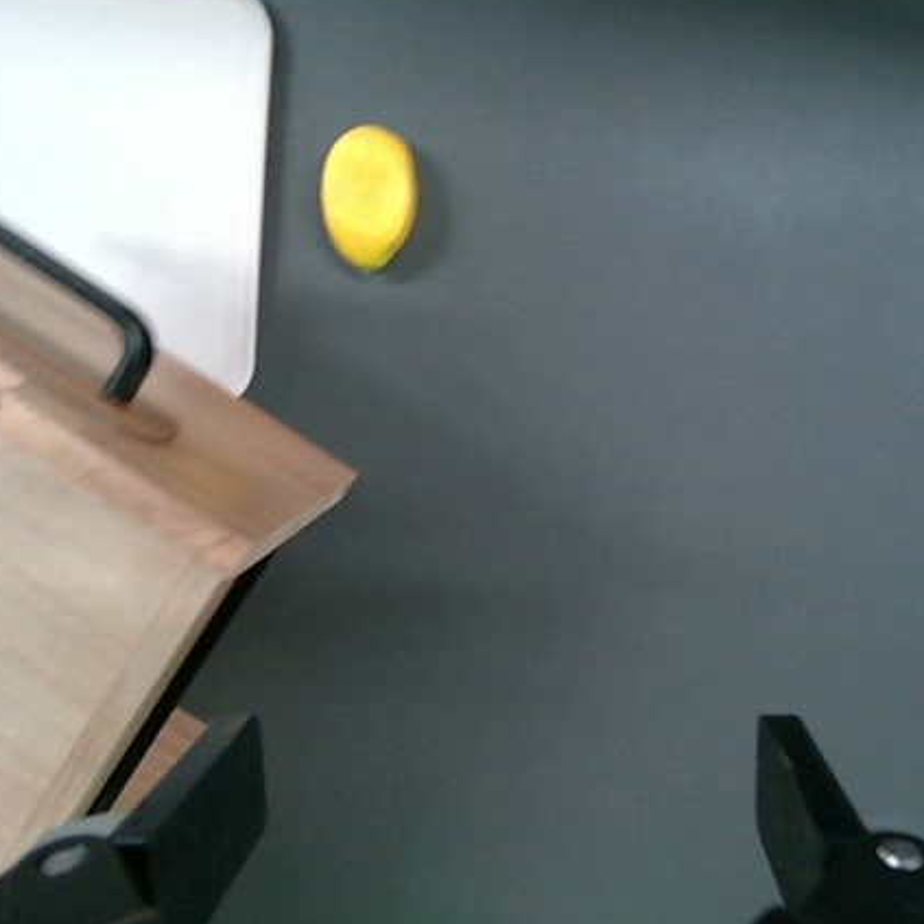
would the lemon be more than 100 mm across No
Report the longest visible dimension of the lemon. (in mm) Around 85 mm
Tell me the distance from the viewpoint to the handle at (x=138, y=352). (in mm) Around 303 mm
How far would I have to move to get from the handle at (x=138, y=352) to the lemon at (x=365, y=178) in a straight line (mm)? Around 239 mm
